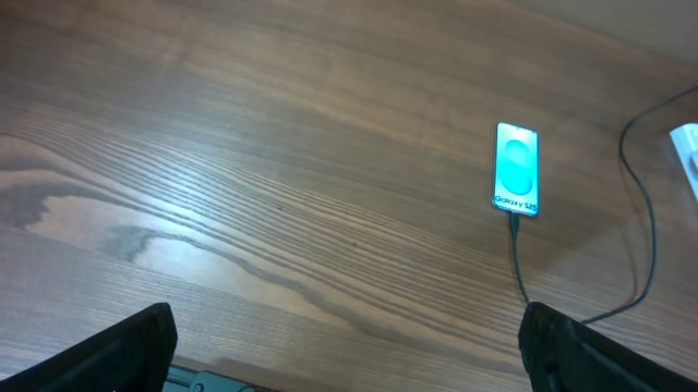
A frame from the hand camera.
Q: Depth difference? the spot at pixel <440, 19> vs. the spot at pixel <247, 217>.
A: 0.181 m
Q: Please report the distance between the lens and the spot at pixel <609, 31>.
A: 0.681 m
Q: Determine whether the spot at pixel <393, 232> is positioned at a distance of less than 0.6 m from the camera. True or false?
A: True
